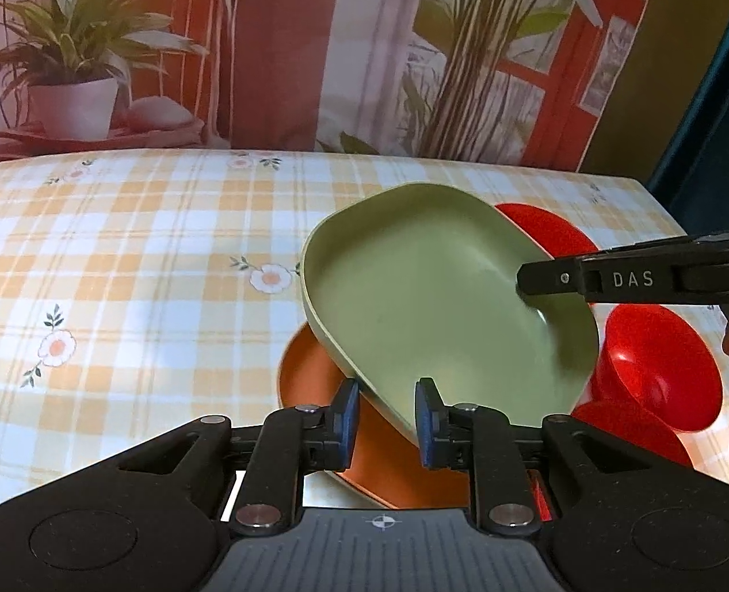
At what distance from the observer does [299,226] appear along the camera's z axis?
37.1cm

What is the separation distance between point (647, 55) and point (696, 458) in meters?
0.558

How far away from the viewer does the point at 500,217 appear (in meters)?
0.239

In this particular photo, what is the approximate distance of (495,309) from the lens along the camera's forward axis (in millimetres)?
229

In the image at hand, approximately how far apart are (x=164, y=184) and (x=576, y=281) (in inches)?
14.74

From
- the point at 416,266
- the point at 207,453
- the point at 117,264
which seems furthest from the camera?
the point at 117,264

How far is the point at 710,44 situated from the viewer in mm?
464

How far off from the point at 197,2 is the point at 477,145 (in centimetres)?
41.3

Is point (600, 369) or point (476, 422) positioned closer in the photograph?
point (476, 422)

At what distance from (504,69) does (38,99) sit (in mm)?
630

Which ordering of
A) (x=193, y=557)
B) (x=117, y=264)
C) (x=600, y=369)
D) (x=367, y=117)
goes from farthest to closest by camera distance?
(x=367, y=117) > (x=117, y=264) > (x=600, y=369) > (x=193, y=557)

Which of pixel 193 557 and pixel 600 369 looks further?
pixel 600 369

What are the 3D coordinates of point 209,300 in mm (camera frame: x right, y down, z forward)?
(-114, 4, 302)

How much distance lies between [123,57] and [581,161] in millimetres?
663

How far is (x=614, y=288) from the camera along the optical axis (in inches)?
6.35

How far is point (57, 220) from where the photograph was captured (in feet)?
1.081

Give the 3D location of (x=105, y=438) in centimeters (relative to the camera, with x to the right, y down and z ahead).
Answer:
(-15.9, 8.7, 21.8)

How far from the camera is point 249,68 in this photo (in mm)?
458

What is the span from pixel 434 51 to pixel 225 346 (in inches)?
16.45

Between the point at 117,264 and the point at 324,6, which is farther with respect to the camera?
the point at 324,6

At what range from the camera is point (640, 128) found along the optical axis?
23.21 inches

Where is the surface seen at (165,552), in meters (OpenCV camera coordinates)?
(-0.029, 0.037, 0.049)

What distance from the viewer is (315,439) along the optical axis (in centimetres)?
9.9
